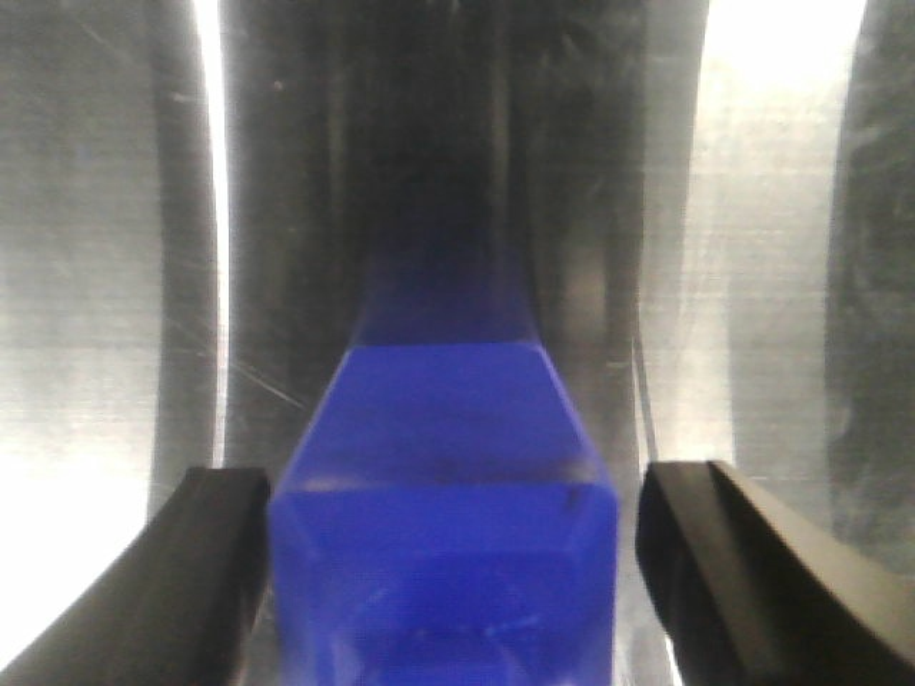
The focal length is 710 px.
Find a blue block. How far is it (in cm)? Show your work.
Pixel: (443, 508)
Opposite edges: (270, 513), (615, 513)
Apparent size = 615 - 270 = 345 px
Actual size ~ 4.4 cm
Depth = focal length * actual size / apparent size = 710 * 4.4 / 345 = 9.1 cm
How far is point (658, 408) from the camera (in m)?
0.164
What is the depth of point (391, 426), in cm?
11.4
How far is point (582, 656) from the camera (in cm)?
9.3
